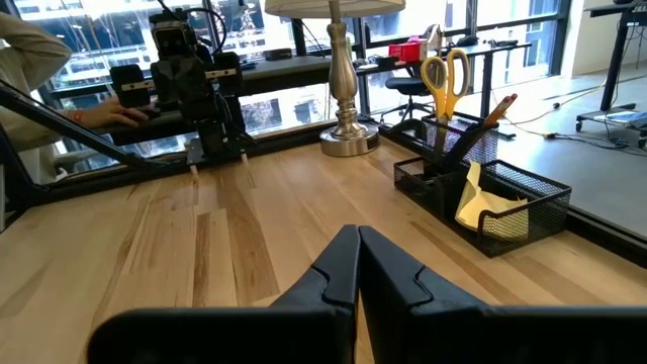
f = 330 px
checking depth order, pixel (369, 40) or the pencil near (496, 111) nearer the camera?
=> The pencil near (496, 111).
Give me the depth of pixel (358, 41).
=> 3.50 metres.
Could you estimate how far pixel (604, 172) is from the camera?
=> 2.20 metres.
